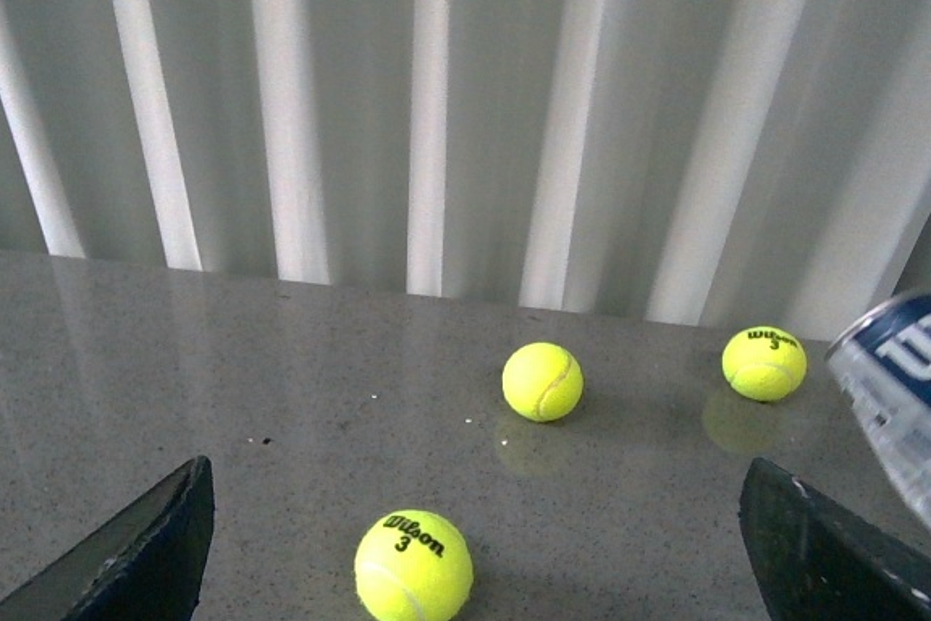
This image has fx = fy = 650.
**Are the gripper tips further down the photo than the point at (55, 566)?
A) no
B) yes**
A

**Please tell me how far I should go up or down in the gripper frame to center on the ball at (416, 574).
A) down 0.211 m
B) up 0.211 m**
A

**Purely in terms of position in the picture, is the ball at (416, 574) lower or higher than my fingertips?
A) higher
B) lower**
B

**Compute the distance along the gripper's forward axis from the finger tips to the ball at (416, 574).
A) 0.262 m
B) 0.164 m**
B

